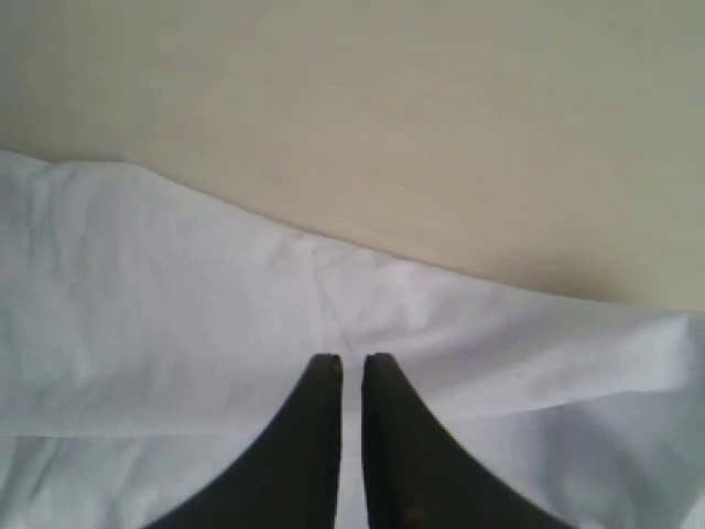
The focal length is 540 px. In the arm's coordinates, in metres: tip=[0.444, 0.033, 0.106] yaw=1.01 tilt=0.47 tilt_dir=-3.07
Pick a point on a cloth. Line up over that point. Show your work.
Cloth: at (167, 313)
Going straight down, the gripper lands at: (426, 320)
Error right in the picture ≈ -0.131 m
Error up in the picture ≈ -0.002 m
Picture right, in the arm's axes = (cos(yaw), sin(yaw)) = (cos(1.01), sin(1.01)) = (0.532, 0.847)
Picture up, in the arm's axes = (-sin(yaw), cos(yaw)) = (-0.847, 0.532)
Move = error right × picture right + error up × picture up = -0.131 × (0.532, 0.847) + (-0.002) × (-0.847, 0.532) = (-0.068, -0.112) m
Goal = tip + move = (0.444, 0.033) + (-0.068, -0.112) = (0.376, -0.079) m
Distance to move = √((-0.068)² + (-0.112)²) = 0.131 m
Lined up before the move (within 0.02 m)? 0.131 ≥ 0.02, so no
